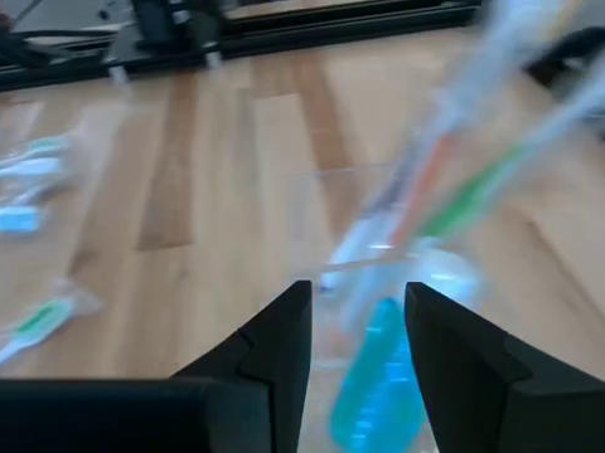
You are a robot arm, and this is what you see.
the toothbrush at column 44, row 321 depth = 22.8 cm
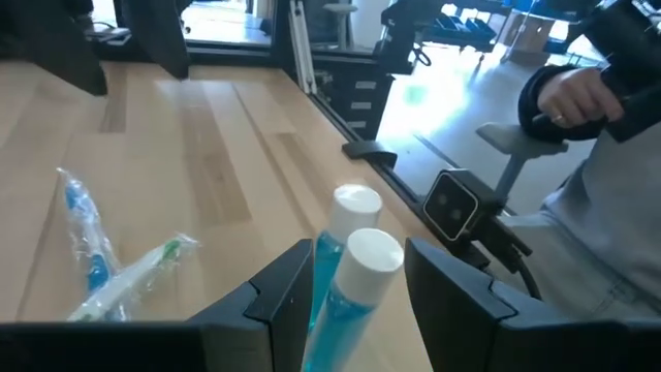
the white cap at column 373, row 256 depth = 12.3 cm
